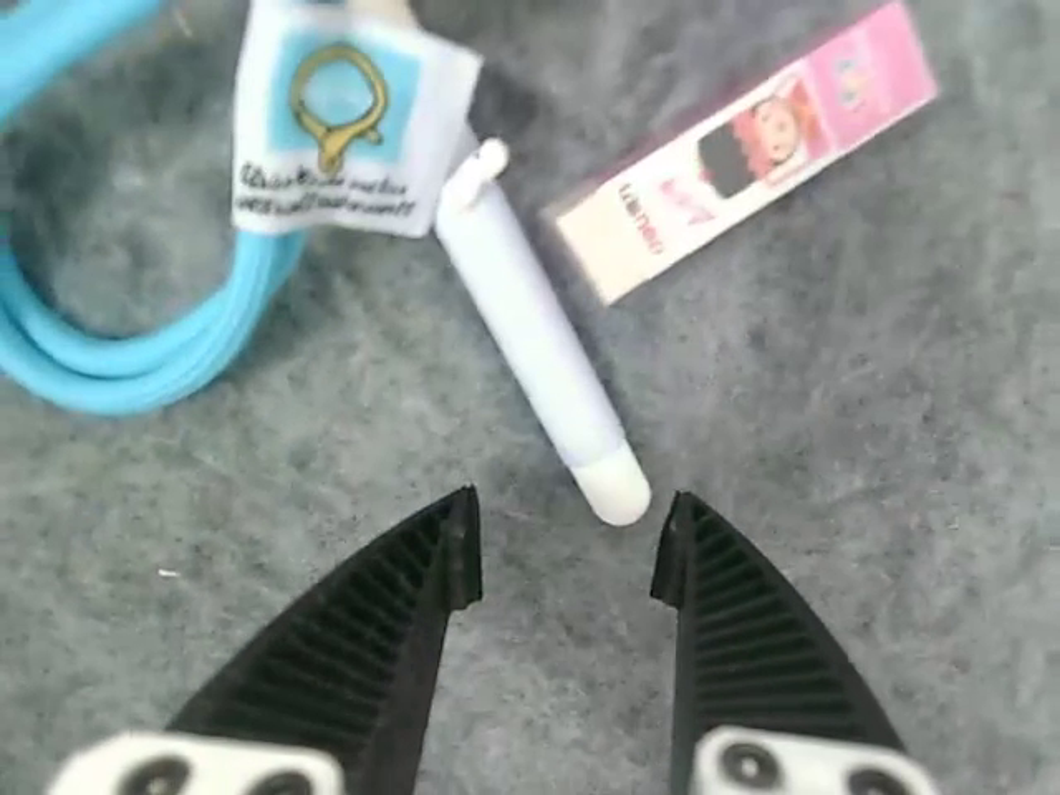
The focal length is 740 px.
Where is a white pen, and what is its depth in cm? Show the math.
Position in the image: (539, 333)
Endpoints: (461, 167), (613, 525)
Apparent size = √((613 − 461)² + (525 − 167)²) = 389 px
Physical size ≈ 6.8 cm
Distance = focal length × physical size / apparent size = 740 × 6.8 / 389 = 12.9 cm
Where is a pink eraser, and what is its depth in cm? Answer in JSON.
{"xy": [746, 148], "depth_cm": 11.2}
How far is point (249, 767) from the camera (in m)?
0.071
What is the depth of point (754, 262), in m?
0.136
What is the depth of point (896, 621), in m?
0.162
